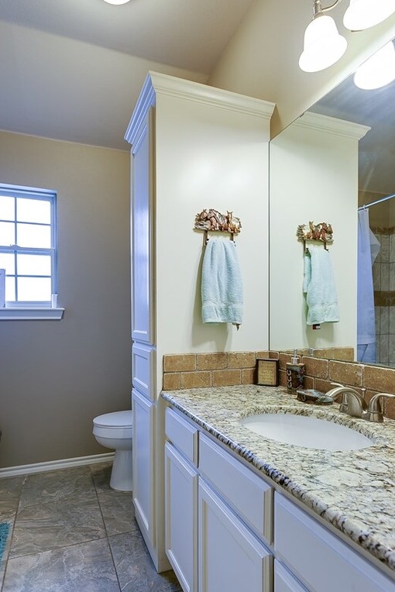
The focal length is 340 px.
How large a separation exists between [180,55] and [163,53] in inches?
3.9

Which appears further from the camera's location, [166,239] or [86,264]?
[86,264]

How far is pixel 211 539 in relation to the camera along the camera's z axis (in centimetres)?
101

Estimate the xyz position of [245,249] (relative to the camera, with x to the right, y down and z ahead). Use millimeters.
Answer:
(235, -221, 1696)

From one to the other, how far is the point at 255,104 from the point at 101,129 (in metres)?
1.34

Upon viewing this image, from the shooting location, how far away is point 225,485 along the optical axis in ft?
3.03

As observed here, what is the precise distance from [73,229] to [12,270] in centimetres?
56

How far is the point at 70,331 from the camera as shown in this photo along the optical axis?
8.62ft

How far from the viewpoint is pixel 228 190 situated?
1.68m

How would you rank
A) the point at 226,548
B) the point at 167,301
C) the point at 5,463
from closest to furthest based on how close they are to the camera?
the point at 226,548 < the point at 167,301 < the point at 5,463

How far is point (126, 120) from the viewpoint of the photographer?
249cm

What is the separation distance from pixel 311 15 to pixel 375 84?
0.52 meters

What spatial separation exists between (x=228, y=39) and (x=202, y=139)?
2.54 ft

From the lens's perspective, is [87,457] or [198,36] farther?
[87,457]

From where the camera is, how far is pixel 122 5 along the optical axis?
66.4 inches

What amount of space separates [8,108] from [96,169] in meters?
0.70

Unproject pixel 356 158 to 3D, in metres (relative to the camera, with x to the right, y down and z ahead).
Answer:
(0.60, -0.52, 1.35)

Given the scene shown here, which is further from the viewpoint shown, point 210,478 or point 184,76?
point 184,76

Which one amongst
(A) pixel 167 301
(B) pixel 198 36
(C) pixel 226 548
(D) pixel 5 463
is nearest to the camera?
(C) pixel 226 548

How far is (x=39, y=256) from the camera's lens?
2663 millimetres

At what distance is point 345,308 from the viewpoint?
139cm

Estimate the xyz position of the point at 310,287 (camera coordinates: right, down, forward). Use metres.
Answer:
(0.52, -0.04, 1.59)

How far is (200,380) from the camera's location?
5.10ft
